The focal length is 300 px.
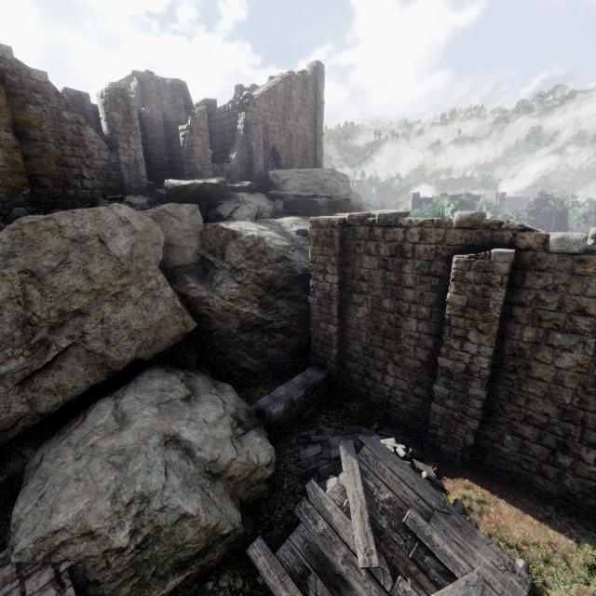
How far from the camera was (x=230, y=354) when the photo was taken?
1338 centimetres

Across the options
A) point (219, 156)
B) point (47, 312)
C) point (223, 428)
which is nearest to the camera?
point (223, 428)

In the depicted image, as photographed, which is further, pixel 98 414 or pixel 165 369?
pixel 165 369

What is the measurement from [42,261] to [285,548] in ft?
36.5

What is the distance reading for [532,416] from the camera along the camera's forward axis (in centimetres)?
813

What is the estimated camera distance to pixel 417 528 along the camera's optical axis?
6.54 m

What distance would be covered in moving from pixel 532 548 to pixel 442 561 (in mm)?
2695

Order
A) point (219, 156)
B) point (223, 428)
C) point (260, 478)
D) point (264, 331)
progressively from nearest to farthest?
point (260, 478) < point (223, 428) < point (264, 331) < point (219, 156)

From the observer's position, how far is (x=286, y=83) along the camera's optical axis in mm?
25016

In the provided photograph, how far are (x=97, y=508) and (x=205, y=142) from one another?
64.2 ft

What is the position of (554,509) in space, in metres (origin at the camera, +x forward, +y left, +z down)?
(8.05, -6.93, 5.73)

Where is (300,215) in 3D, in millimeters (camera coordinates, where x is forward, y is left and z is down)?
(21234, -166, -5873)

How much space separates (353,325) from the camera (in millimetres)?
11289

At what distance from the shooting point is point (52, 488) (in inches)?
266

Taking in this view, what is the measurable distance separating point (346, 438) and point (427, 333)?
166 inches

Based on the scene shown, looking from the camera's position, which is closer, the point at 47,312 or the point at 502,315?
the point at 502,315

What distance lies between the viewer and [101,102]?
15.1 m

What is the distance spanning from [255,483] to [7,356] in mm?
8233

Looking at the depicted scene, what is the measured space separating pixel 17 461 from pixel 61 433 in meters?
1.13

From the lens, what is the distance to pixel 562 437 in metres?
7.80

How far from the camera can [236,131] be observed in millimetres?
23516

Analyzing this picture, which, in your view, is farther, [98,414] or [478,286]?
[98,414]

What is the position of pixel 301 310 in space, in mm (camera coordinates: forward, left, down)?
(13297, -145, 561)
